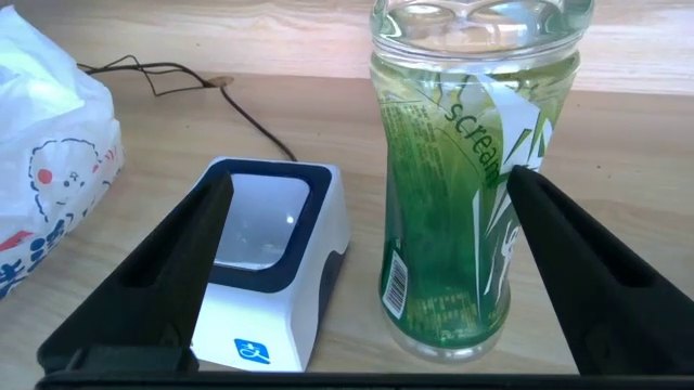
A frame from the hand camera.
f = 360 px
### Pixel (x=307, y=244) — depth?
7.2 inches

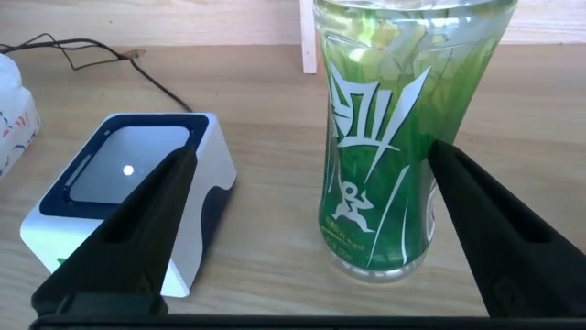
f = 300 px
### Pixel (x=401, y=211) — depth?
5.4 inches

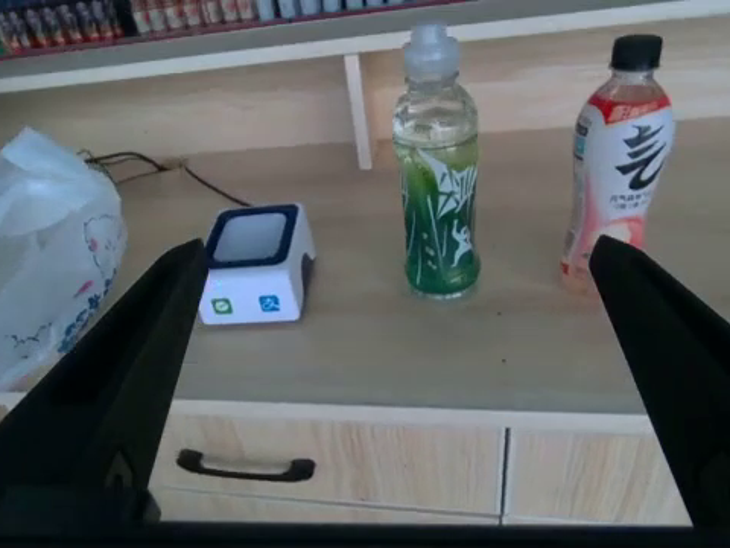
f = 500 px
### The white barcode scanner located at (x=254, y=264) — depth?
16.5 inches

